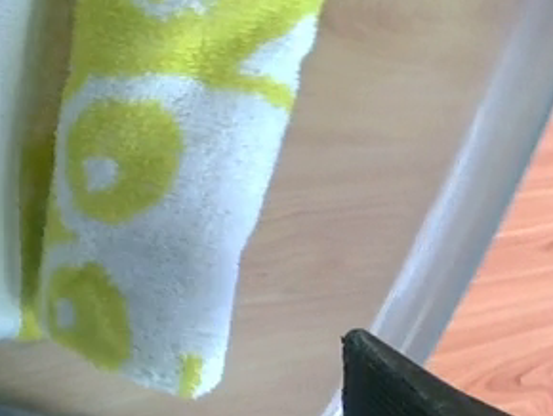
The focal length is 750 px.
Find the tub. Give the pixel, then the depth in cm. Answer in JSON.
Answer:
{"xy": [542, 92], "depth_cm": 28.3}

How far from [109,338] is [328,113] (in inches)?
4.23

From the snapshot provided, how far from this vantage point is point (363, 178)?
249 mm

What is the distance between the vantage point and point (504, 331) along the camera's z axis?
0.331 meters

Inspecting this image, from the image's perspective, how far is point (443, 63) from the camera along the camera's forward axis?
249 millimetres

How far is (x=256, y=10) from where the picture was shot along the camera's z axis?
13.9cm

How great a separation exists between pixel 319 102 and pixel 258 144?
0.082 metres

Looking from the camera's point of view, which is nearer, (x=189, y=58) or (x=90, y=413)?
(x=189, y=58)

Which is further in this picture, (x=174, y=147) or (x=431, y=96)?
(x=431, y=96)

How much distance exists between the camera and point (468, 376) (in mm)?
330

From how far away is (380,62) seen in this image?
0.234 m

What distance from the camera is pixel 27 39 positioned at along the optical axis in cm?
14.1

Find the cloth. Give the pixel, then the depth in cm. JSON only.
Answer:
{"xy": [176, 46], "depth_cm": 13.6}

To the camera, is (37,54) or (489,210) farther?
(489,210)

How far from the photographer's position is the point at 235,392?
25.5 centimetres

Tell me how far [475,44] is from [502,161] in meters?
0.050

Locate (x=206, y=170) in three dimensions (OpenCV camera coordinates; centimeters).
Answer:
(-1.4, -0.7, 14.4)

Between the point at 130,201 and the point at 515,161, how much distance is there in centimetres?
18.6

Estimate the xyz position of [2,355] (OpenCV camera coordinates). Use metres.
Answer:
(-0.076, 0.041, 0.198)
